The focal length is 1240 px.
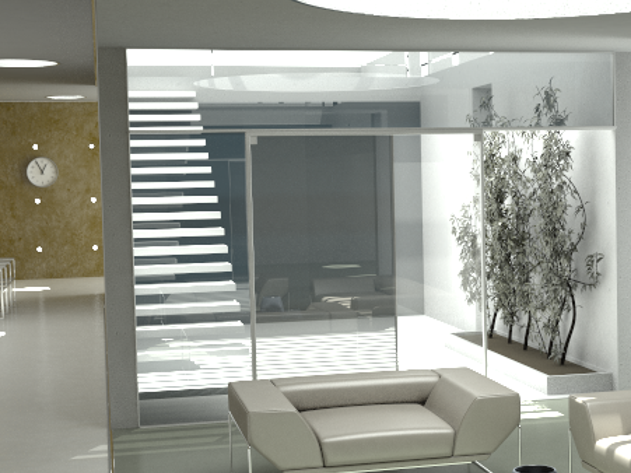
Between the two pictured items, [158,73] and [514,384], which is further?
[514,384]

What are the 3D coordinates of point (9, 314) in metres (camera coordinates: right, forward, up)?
(-4.14, 17.40, -1.06)

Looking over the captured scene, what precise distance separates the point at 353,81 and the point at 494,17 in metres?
1.97

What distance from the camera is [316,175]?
9153 millimetres

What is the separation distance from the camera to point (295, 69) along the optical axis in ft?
30.0

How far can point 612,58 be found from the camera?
31.3ft

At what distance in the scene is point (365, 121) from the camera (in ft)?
30.3

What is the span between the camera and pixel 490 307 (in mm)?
13491

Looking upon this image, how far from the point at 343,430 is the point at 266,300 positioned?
2.66 metres

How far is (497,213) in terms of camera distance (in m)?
11.7

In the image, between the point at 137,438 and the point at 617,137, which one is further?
the point at 617,137

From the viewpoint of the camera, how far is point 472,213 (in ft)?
30.7

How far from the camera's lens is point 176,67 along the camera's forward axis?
8.99 metres

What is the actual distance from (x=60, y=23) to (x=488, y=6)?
6.03m

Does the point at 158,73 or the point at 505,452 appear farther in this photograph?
the point at 158,73

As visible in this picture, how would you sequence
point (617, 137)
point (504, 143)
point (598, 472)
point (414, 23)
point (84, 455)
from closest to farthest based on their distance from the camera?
point (598, 472) < point (414, 23) < point (84, 455) < point (617, 137) < point (504, 143)

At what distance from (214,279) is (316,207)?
2.96ft

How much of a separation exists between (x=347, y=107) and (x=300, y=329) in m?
1.68

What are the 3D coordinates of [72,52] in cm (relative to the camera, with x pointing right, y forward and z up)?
(-285, 1504, 217)

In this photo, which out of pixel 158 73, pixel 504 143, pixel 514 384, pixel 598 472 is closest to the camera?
pixel 598 472

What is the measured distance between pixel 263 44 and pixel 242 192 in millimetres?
1089

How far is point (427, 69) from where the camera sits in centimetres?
930

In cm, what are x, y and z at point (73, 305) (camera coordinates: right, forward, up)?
(-346, 1832, -100)
